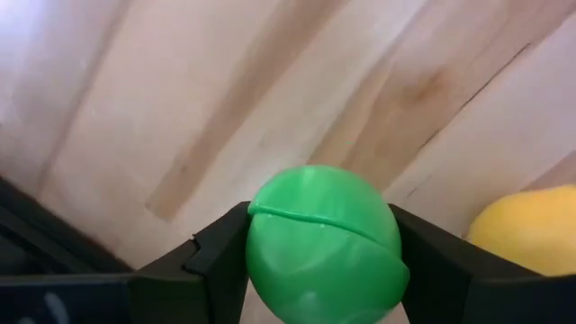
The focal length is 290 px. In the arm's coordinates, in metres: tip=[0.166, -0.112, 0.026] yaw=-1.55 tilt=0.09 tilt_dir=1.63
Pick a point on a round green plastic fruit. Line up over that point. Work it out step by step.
Round green plastic fruit: pixel (321, 243)
Spot straight below the gripper: (317, 215)
Error right in the picture: about 0.001 m
Error up in the picture: about 0.012 m (measured parallel to the ground, though from here the point appears below the landing spot)
Picture right, in the arm's axes = (cos(yaw), sin(yaw)) = (cos(-1.55), sin(-1.55)) = (0.021, -1.000)
Picture up, in the arm's axes = (-sin(yaw), cos(yaw)) = (1.000, 0.021)
Move = error right * picture right + error up * picture up = 0.001 * (0.021, -1.000) + 0.012 * (1.000, 0.021) = (0.012, -0.001) m
Target = tip + move = (0.166, -0.112) + (0.012, -0.001) = (0.178, -0.113) m
Length of the move = sqrt(0.012^2 + (-0.001)^2) = 0.012 m
Lined up before the move (within 0.02 m)? 0.012 < 0.02, so yes
